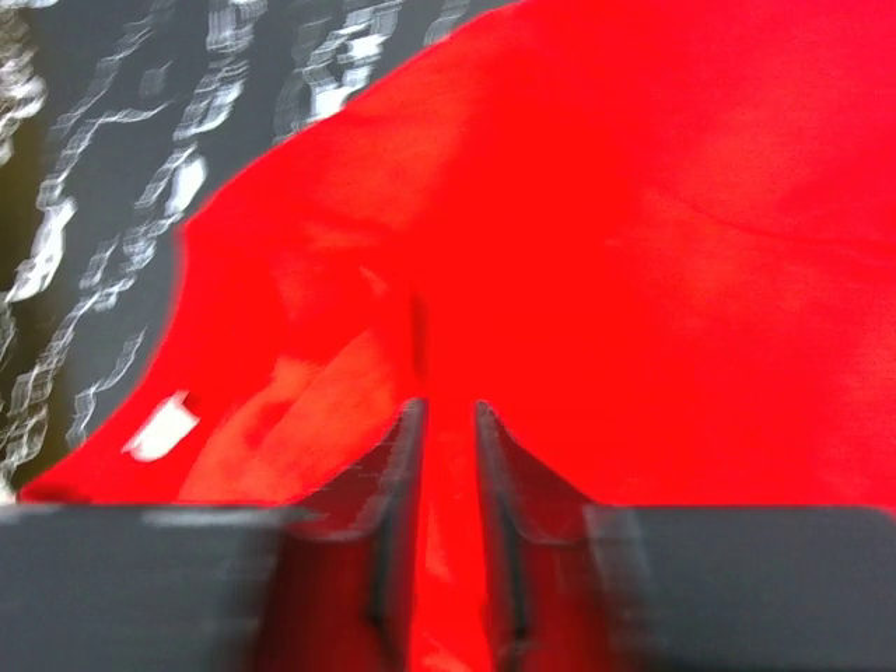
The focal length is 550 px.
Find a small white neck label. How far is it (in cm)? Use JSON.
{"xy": [170, 423], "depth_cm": 24.8}
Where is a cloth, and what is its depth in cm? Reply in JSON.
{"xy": [605, 220], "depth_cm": 23.8}
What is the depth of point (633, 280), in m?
0.237
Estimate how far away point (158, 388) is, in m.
0.266
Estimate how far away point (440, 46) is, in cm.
24.6
